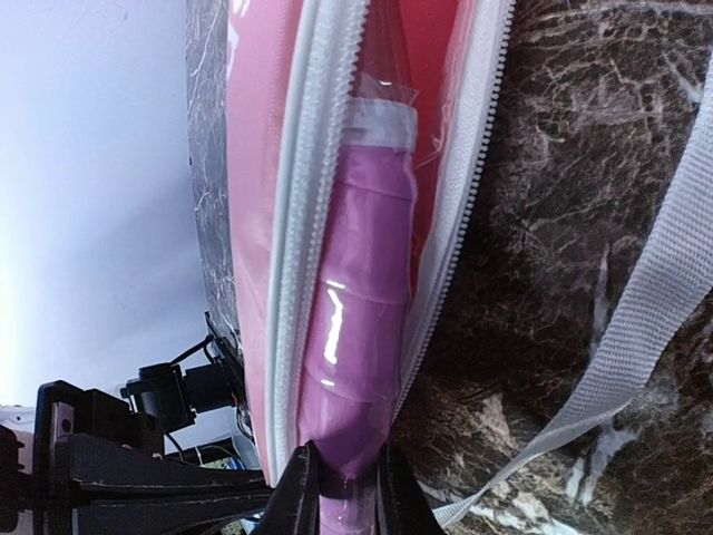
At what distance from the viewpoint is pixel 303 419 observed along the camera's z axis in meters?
0.09

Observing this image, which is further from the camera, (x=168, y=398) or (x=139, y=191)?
(x=139, y=191)

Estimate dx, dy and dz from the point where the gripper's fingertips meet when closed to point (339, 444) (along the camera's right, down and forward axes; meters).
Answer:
(-0.002, -0.011, -0.010)

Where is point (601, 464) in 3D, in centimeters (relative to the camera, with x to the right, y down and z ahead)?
(6.6, 5.1, 7.5)

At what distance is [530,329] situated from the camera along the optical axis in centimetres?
9.3

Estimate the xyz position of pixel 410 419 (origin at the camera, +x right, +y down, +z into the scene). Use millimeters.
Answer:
(27, 63, 149)

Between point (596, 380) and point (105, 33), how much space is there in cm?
80.0

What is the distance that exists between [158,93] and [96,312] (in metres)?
0.40

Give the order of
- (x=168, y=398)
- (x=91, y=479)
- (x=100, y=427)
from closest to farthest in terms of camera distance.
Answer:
(x=91, y=479) → (x=100, y=427) → (x=168, y=398)

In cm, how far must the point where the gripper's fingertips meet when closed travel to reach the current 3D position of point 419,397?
5.6

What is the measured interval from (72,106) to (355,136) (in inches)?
27.34

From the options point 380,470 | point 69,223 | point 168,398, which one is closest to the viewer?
point 380,470

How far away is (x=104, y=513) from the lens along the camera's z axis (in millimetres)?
97

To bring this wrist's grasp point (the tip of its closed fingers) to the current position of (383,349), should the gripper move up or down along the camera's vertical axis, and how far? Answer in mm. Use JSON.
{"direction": "up", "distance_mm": 35}

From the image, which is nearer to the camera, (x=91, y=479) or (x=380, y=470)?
(x=380, y=470)

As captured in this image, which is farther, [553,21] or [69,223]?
[69,223]

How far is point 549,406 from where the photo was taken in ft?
0.29

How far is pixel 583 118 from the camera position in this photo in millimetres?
70

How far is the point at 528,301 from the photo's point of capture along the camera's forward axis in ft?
0.30

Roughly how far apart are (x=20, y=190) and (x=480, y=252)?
0.71m

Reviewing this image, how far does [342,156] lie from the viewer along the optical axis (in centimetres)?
6.9

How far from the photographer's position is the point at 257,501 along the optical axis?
0.11 metres

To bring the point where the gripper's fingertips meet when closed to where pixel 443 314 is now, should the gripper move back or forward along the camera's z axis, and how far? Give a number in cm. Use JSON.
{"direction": "forward", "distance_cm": 3.0}

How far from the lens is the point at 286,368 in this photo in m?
0.09

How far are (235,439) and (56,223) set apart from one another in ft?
1.69

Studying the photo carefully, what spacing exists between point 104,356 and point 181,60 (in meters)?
0.55

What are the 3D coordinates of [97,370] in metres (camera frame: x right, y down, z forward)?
(-0.449, 0.184, 0.572)
